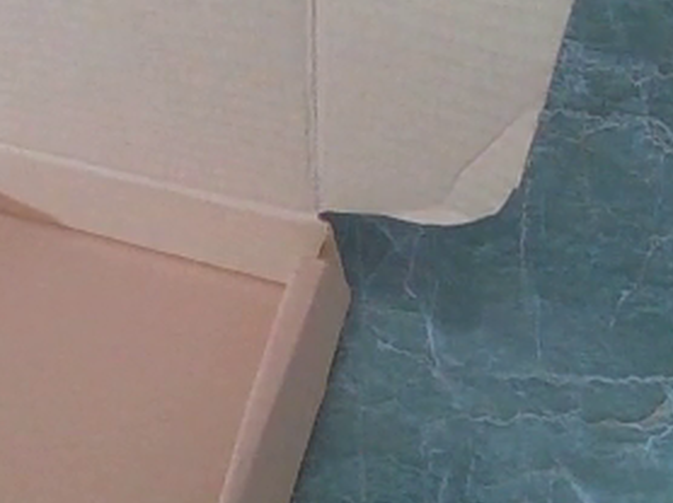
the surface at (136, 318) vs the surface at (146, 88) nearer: The surface at (146, 88).
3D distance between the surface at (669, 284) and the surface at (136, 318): 0.126 m.
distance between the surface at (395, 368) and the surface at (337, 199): 0.062 m.
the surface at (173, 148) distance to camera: 0.187 m.
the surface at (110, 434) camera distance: 0.231 m.
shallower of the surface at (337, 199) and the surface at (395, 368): The surface at (337, 199).
